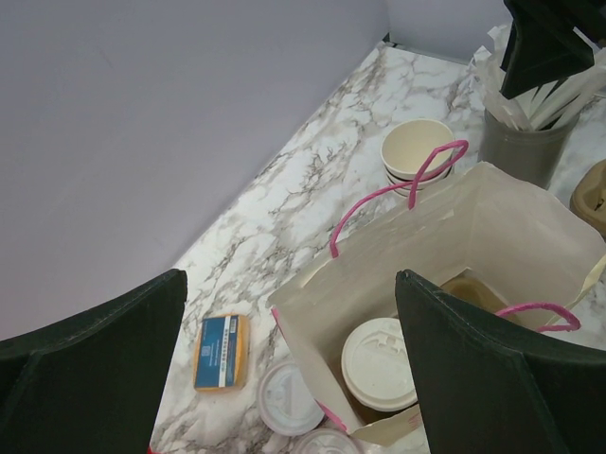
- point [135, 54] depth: 467 mm
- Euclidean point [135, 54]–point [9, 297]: 361 mm
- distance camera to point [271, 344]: 552 mm
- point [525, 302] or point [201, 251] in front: point [525, 302]
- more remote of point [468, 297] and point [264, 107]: point [264, 107]
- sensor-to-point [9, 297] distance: 489 mm
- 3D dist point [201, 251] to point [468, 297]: 451 mm
